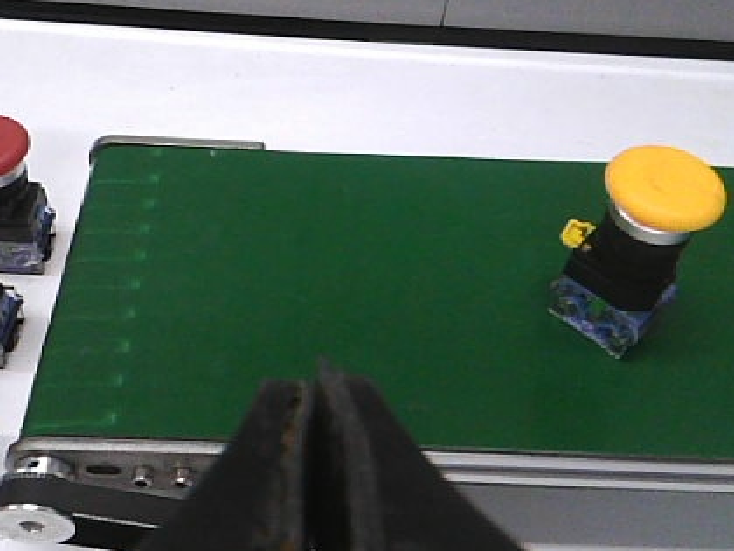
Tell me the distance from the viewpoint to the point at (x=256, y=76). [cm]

53 cm

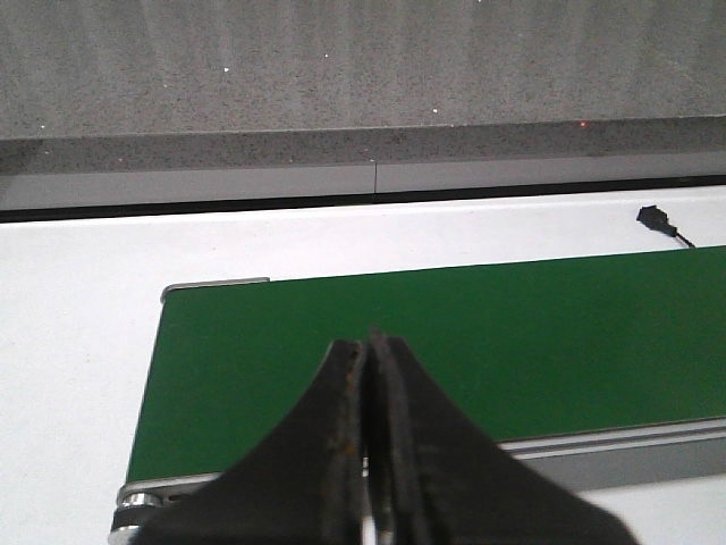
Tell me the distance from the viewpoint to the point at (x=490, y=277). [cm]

43 cm

